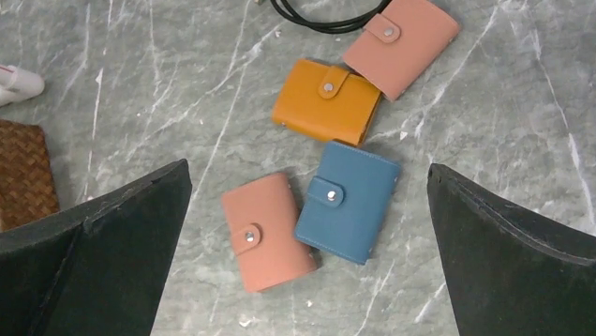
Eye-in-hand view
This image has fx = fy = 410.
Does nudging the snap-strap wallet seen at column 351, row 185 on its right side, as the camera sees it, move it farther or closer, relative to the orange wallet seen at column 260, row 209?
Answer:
closer
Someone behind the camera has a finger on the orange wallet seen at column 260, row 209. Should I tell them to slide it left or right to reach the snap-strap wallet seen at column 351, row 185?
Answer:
right
